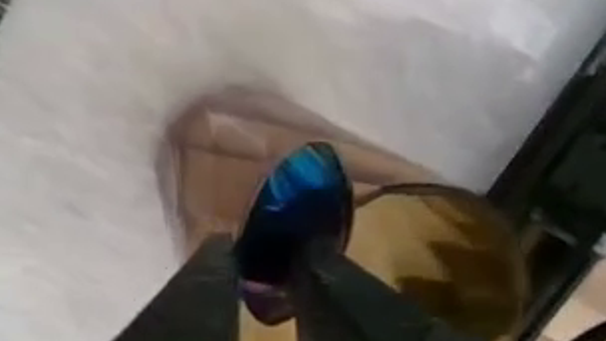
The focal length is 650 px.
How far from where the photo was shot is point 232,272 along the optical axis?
8.9 centimetres

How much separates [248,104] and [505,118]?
12.6 centimetres

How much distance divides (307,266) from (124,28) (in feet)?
0.53

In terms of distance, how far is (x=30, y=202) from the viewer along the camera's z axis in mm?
236

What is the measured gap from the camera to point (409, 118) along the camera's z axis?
11.36 inches

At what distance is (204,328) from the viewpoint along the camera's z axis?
0.07m

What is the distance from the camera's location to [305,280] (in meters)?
0.09

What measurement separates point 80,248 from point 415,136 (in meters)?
0.15

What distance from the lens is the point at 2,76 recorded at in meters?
0.21

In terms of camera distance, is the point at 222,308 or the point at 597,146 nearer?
the point at 222,308

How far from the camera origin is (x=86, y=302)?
0.868ft

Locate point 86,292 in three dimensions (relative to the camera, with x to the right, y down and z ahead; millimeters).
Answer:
(-91, 51, 262)

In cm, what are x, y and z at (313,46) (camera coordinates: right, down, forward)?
(0.4, -4.9, 25.7)

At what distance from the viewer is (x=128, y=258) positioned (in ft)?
0.86

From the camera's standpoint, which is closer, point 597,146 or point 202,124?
point 202,124

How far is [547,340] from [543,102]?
0.12m

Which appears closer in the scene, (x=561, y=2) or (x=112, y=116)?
(x=112, y=116)

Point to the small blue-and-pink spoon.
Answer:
[290, 222]
